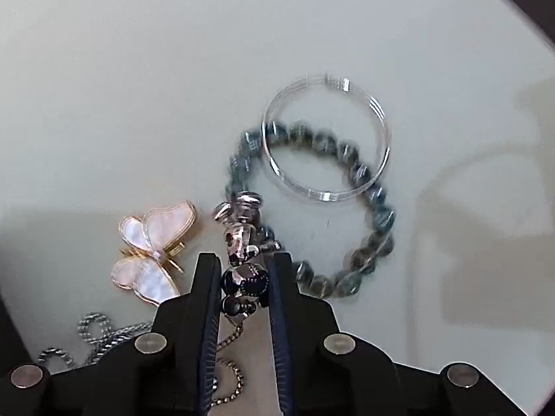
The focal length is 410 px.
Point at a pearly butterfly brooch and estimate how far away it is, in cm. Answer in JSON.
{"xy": [151, 238], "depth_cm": 14.8}
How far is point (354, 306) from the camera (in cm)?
14.0
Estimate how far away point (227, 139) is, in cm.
16.1
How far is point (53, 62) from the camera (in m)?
0.172
